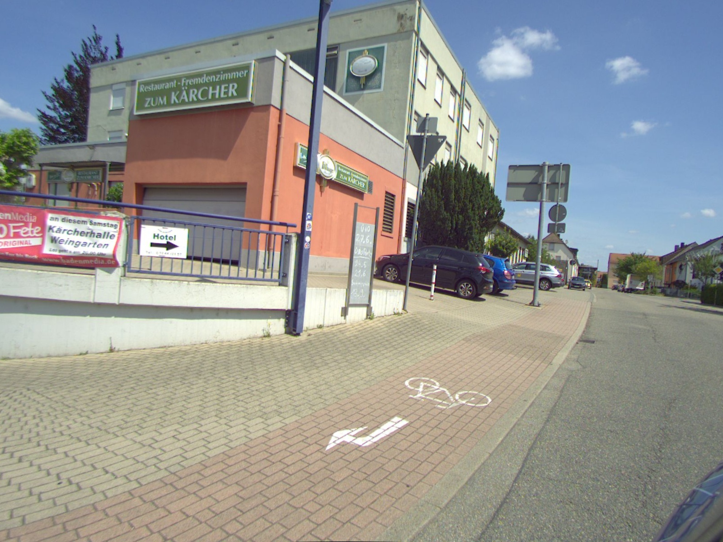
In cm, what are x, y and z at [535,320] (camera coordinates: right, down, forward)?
(439, 119, 1152)

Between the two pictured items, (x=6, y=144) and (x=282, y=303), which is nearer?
(x=282, y=303)

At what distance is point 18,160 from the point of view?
75.6 feet

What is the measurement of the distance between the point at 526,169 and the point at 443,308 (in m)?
7.74

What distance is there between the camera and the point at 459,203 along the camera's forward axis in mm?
19171

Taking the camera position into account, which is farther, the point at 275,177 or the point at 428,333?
the point at 275,177

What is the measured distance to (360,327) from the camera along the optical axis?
300 inches

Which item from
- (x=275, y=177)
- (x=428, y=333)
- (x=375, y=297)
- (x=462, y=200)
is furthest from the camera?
(x=462, y=200)

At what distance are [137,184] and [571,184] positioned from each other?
552 inches

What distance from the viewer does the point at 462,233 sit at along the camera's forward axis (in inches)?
754

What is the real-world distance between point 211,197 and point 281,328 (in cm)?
662

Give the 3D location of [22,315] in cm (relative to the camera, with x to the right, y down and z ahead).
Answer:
(-443, 55, 573)

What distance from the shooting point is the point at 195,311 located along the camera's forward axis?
6.33 metres

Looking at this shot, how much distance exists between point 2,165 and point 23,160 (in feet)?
3.51

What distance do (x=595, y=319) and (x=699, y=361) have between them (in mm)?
5444

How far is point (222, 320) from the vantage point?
6.50 meters

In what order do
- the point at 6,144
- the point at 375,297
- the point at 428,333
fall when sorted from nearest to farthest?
1. the point at 428,333
2. the point at 375,297
3. the point at 6,144

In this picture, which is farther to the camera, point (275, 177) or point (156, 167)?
point (156, 167)

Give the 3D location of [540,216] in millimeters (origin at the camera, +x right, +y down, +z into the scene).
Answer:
(6112, -1788, 15520)

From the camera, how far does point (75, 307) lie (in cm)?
582

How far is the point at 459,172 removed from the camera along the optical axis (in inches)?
766

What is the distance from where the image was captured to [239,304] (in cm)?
653

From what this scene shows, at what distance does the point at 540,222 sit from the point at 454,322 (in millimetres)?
8359
